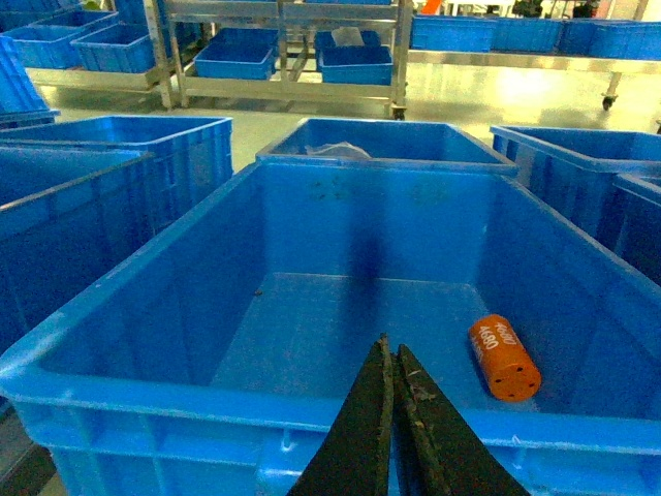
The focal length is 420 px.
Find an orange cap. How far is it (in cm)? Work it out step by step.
Position in the image: (505, 357)
Edges: (483, 319), (524, 401)
Size in the image = √((524 − 483)² + (401 − 319)²) = 92 px
Real size ≈ 8.2 cm
Depth = focal length × real size ÷ size in the image = 420 × 8.2 ÷ 92 = 37.4 cm
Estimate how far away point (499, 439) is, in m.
0.14
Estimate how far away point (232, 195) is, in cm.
41.2
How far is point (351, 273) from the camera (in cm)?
57.7
